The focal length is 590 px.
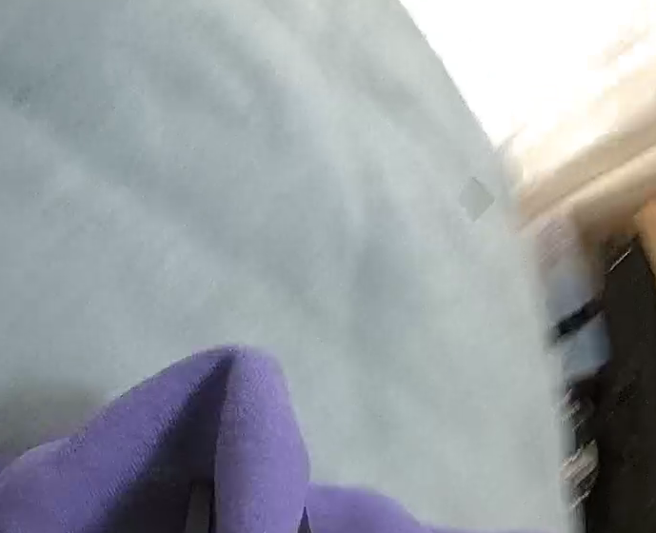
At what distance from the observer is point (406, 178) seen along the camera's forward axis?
0.546 metres

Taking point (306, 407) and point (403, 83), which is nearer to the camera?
point (306, 407)

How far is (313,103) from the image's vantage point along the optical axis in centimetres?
43.4

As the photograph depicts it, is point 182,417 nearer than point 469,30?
Yes

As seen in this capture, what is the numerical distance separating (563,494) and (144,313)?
0.624 metres

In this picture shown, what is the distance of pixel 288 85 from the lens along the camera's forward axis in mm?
412

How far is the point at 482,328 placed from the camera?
0.583 metres

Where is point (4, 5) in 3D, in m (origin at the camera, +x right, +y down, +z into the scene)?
(-0.142, -0.128, 0.225)

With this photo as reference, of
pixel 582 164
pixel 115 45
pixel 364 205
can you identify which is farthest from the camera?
pixel 582 164

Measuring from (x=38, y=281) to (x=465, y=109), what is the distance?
825 millimetres

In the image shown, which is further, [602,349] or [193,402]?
[602,349]

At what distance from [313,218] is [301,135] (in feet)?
0.210

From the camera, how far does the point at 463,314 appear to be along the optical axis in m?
0.549

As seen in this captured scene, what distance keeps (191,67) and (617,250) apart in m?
1.053

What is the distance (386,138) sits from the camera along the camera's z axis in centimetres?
54.1

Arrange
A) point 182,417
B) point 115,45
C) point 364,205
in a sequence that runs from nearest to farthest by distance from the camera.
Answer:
point 182,417 → point 115,45 → point 364,205

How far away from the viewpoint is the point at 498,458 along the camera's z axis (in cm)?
51.1

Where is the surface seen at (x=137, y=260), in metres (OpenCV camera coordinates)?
(-0.079, -0.004, 0.239)

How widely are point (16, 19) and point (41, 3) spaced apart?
0.070ft

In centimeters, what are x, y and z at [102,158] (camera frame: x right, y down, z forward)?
(-9.7, -5.0, 24.4)

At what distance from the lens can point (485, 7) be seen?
1024mm

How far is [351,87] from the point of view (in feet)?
1.712

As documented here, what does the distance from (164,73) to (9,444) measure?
0.214m
